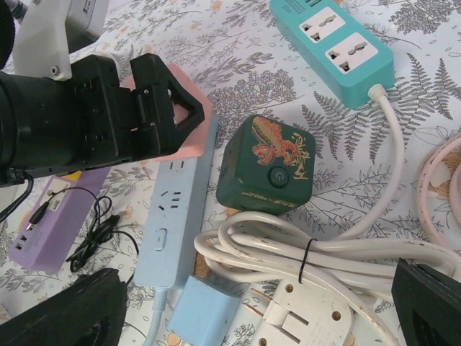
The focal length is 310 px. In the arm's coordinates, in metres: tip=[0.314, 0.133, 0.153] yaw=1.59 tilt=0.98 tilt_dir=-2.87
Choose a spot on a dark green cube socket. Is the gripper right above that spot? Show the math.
Dark green cube socket: pixel (265, 184)
Spot straight below the gripper: (337, 315)
Gap right in the picture: about -0.030 m
Gap up in the picture: about 0.076 m
Picture right, in the arm's axes = (cos(yaw), sin(yaw)) = (cos(1.59), sin(1.59)) = (-0.019, 1.000)
Picture up, in the arm's axes = (-sin(yaw), cos(yaw)) = (-1.000, -0.019)
Move = gap right * picture right + gap up * picture up = -0.030 * (-0.019, 1.000) + 0.076 * (-1.000, -0.019) = (-0.075, -0.031) m
Goal = tip + move = (0.314, 0.133) + (-0.075, -0.031) = (0.239, 0.102) m
Length of the move = sqrt((-0.075)^2 + (-0.031)^2) = 0.081 m
Lined up (within 0.02 m)? 0.081 >= 0.02, so no
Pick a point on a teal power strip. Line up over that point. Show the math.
Teal power strip: pixel (348, 55)
Spot straight below the gripper: (337, 315)
Gap right in the picture: about 0.036 m
Gap up in the picture: about 0.198 m
Picture right, in the arm's axes = (cos(yaw), sin(yaw)) = (cos(1.59), sin(1.59)) = (-0.019, 1.000)
Picture up, in the arm's axes = (-sin(yaw), cos(yaw)) = (-1.000, -0.019)
Move = gap right * picture right + gap up * picture up = 0.036 * (-0.019, 1.000) + 0.198 * (-1.000, -0.019) = (-0.199, 0.032) m
Goal = tip + move = (0.314, 0.133) + (-0.199, 0.032) = (0.115, 0.165) m
Length of the move = sqrt((-0.199)^2 + 0.032^2) = 0.202 m
Lined up already (within 0.02 m)? 0.202 >= 0.02, so no
